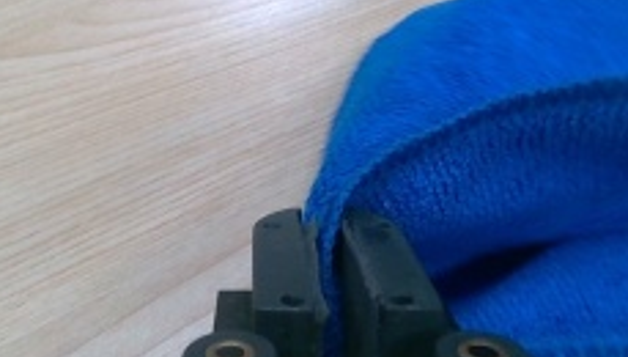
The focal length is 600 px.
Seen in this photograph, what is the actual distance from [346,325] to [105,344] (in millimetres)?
69

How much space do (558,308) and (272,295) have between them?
0.07 m

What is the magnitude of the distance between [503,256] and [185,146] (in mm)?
91

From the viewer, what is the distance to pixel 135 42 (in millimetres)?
193

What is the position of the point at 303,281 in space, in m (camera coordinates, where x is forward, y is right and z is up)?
(0.085, -0.002, -0.015)

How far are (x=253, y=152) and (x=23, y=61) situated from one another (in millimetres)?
81

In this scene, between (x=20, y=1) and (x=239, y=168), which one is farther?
(x=20, y=1)

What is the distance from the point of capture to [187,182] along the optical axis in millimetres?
164

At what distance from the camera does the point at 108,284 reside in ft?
0.48

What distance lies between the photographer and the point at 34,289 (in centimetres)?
14.2

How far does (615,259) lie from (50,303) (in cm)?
13.8

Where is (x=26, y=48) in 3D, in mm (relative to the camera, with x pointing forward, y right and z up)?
(188, -93, 42)

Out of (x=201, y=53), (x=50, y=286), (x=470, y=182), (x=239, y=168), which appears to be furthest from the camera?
(x=201, y=53)

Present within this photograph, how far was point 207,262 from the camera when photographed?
5.95 inches

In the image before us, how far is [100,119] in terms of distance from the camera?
0.17m

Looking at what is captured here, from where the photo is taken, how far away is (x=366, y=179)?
112 millimetres

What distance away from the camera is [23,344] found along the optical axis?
13.4 centimetres

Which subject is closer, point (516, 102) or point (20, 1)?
point (516, 102)

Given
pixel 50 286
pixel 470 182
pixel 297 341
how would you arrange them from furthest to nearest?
pixel 50 286
pixel 470 182
pixel 297 341

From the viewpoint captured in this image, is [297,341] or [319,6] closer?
[297,341]

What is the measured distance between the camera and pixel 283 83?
188 millimetres

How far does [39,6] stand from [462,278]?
162 millimetres

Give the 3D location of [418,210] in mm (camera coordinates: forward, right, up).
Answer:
(120, 20, -6)
